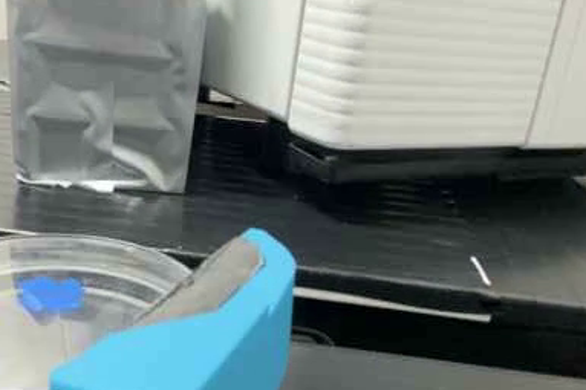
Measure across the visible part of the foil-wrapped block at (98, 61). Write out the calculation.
Real span ~ 9.3 cm
Endpoints: (9, 53), (201, 72)
Apparent span = sqrt((201 - 9)**2 + (72 - 53)**2) = 193 px
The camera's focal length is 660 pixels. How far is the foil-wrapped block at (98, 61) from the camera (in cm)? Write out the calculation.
Depth = focal length * real span / apparent span = 660 * 9.3 / 193 = 31.8 cm
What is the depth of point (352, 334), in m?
0.281
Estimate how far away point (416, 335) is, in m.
0.279
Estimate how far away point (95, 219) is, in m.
0.311
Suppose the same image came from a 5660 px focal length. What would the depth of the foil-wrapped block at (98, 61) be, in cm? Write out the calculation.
Depth = focal length * real span / apparent span = 5660 * 9.3 / 193 = 272.7 cm
